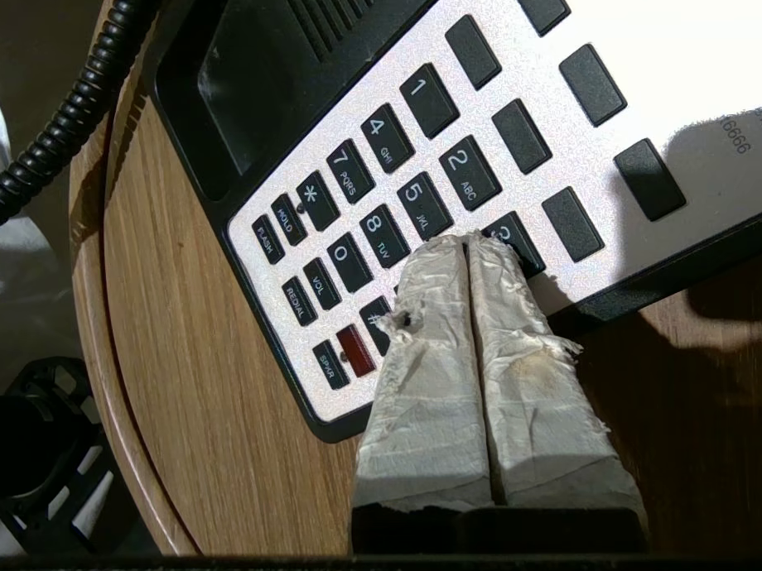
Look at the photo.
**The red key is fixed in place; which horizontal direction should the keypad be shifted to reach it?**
Left

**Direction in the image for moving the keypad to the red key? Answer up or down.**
Down

